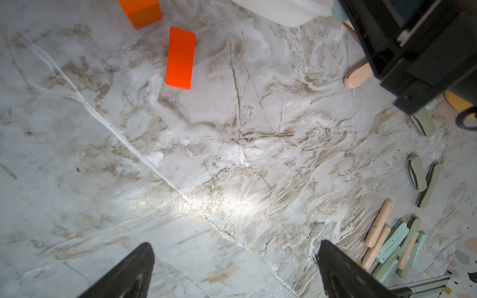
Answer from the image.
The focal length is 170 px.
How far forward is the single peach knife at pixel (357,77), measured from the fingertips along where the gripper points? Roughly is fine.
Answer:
19 centimetres
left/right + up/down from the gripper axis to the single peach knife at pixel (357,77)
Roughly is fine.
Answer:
right 17 centimetres, up 7 centimetres
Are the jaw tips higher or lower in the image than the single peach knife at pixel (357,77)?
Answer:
lower
